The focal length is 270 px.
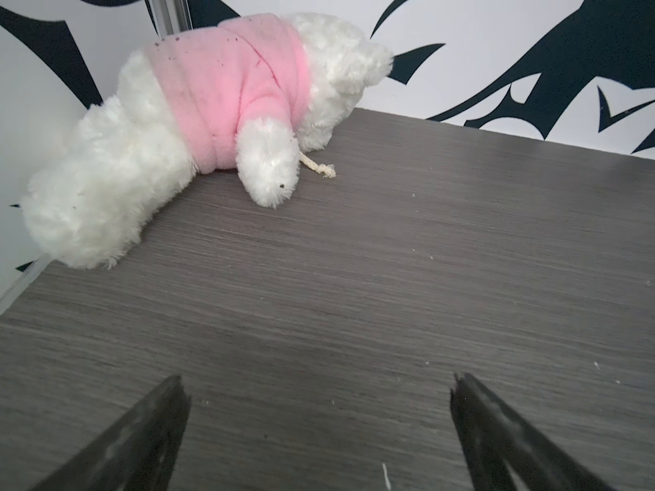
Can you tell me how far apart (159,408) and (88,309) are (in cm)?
14.1

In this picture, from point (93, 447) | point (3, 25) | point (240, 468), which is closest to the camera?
point (93, 447)

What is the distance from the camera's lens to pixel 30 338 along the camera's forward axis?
0.520 ft

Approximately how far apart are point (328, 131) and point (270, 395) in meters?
0.241

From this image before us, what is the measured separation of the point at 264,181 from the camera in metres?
0.204

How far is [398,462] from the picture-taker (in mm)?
149

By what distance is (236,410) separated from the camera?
152 millimetres

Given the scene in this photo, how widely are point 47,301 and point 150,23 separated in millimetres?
333

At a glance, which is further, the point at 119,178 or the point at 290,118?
the point at 290,118

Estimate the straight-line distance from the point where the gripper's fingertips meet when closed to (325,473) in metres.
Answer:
0.074

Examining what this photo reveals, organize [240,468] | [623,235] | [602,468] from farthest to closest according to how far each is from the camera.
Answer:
[623,235] → [602,468] → [240,468]

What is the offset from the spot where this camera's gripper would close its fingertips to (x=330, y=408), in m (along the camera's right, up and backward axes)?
(0.006, -0.039, -0.062)

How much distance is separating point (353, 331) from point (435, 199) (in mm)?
172

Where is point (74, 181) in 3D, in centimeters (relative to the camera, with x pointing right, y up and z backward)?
(-16.2, 3.8, -16.6)

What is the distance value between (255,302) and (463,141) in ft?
1.132

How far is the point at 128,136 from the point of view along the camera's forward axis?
184 millimetres

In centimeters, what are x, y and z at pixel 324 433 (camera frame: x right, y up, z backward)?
(-0.2, -9.5, -15.1)

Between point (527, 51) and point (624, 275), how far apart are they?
0.277 meters

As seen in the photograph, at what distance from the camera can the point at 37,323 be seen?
0.538 feet

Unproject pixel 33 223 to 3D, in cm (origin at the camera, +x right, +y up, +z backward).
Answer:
(-18.6, 1.3, -16.3)

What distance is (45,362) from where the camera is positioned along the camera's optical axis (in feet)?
0.500

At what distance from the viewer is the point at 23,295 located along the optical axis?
17.2 centimetres

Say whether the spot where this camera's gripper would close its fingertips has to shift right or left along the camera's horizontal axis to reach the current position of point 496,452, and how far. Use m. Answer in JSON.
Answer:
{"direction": "right", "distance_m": 0.050}

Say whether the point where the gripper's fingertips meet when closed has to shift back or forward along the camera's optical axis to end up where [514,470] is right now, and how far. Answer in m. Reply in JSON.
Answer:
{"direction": "back", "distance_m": 0.025}

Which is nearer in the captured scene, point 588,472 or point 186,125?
point 588,472

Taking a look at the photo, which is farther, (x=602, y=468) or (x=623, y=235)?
(x=623, y=235)

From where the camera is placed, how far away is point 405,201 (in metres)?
0.283
